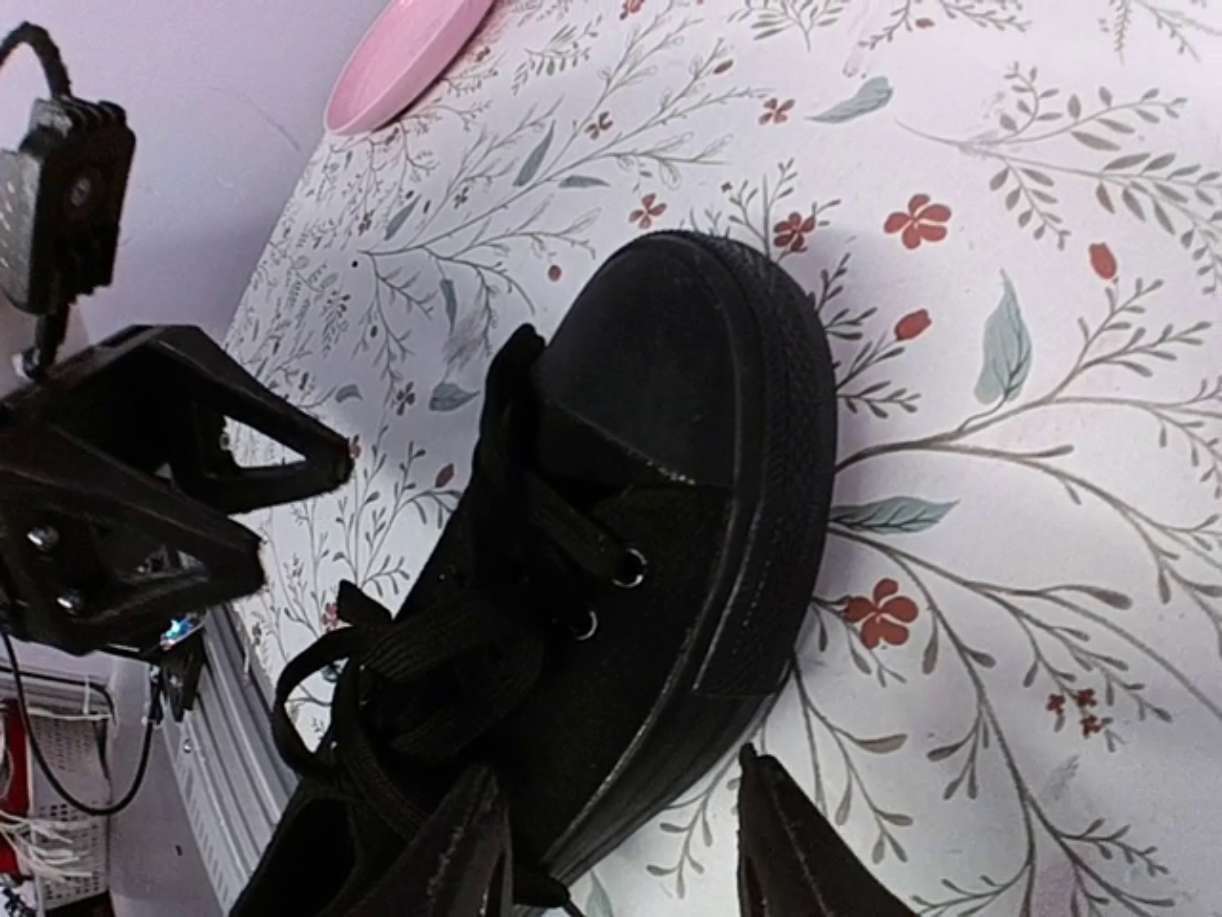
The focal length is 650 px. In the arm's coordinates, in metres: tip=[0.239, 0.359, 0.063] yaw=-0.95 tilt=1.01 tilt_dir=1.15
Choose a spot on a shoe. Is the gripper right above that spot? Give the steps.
Shoe: pixel (587, 640)
Going straight down, the gripper lands at: (774, 755)
Offset right in the picture ≈ -0.023 m
Offset up in the picture ≈ 0.026 m
Picture right, in the arm's axes = (cos(yaw), sin(yaw)) = (cos(-0.95), sin(-0.95)) = (0.582, -0.813)
Picture up, in the arm's axes = (-sin(yaw), cos(yaw)) = (0.813, 0.582)
Move = offset right × picture right + offset up × picture up = -0.023 × (0.582, -0.813) + 0.026 × (0.813, 0.582) = (0.008, 0.034) m
Goal = tip + move = (0.239, 0.359) + (0.008, 0.034) = (0.247, 0.393) m
Distance to move = √(0.008² + 0.034²) = 0.035 m
Lined up (within 0.02 m)? 0.035 ≥ 0.02, so no
